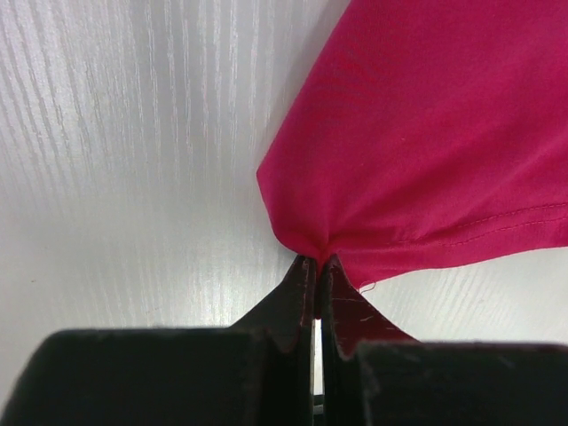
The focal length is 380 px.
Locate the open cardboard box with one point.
not in this picture
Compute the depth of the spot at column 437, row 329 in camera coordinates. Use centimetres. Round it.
19 cm
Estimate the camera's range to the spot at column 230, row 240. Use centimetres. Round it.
14 cm
